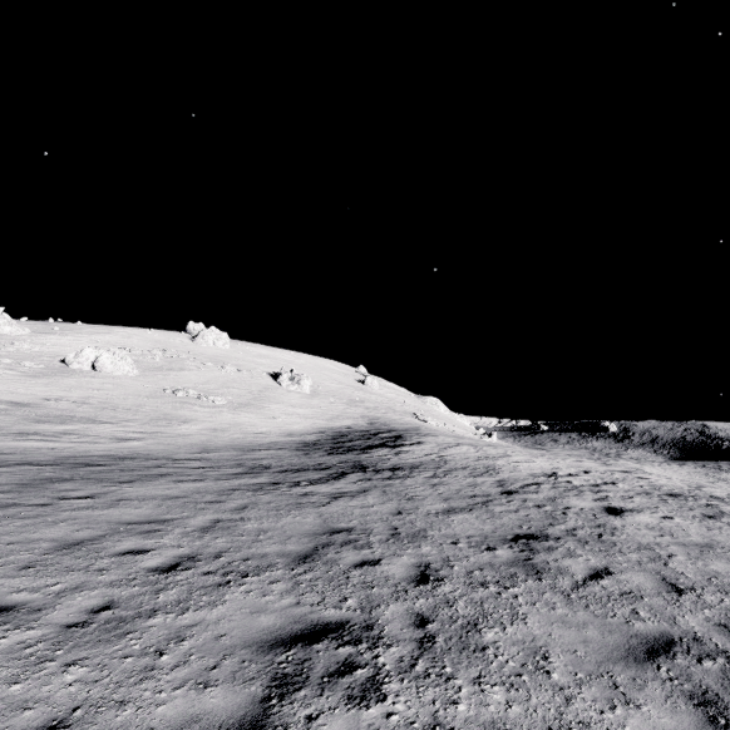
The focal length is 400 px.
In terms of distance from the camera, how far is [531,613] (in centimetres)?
554

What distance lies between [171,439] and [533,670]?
26.9m

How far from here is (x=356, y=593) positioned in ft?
19.3

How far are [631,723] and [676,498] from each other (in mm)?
14175

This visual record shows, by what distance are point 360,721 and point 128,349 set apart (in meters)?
63.5

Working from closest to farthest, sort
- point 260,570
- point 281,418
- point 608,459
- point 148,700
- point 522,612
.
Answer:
point 148,700 → point 522,612 → point 260,570 → point 281,418 → point 608,459

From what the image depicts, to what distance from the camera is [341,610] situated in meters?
5.39

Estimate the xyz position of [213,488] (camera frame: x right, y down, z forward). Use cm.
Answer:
(-483, 398, 1277)

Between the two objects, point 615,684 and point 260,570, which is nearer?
point 615,684

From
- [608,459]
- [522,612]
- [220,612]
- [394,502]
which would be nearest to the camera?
[220,612]

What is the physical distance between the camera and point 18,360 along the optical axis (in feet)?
140

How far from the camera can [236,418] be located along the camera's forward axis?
39407 millimetres

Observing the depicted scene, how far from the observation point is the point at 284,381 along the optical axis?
200 feet

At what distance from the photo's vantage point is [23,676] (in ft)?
12.6

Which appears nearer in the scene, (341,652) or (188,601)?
(341,652)

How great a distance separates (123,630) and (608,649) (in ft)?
18.8

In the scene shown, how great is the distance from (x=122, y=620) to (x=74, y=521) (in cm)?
482

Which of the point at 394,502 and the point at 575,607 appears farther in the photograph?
the point at 394,502

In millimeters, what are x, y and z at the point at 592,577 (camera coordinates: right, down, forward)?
(3887, 3654, 6862)

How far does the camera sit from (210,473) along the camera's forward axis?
50.6 ft

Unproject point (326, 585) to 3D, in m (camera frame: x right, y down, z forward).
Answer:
(-0.59, 3.39, 6.13)

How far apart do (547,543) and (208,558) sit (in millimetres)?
6836

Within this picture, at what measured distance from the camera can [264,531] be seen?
870 centimetres
